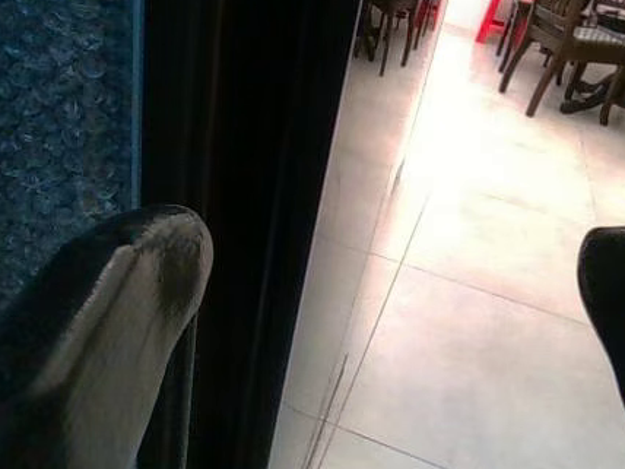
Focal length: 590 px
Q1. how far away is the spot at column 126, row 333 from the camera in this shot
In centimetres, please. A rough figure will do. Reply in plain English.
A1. 7 centimetres, roughly.

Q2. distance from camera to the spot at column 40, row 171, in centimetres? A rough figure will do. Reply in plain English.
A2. About 25 centimetres.

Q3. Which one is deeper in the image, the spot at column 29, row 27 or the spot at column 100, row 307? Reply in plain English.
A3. The spot at column 29, row 27 is deeper.

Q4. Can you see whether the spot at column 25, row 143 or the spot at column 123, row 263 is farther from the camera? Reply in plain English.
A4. It's the spot at column 25, row 143.

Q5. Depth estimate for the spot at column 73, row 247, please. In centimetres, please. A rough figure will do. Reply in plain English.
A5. The spot at column 73, row 247 sits about 8 centimetres away.

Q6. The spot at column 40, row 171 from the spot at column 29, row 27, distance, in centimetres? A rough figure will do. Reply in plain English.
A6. About 6 centimetres.

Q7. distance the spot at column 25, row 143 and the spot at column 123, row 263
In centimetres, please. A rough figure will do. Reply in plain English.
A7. ~20 centimetres

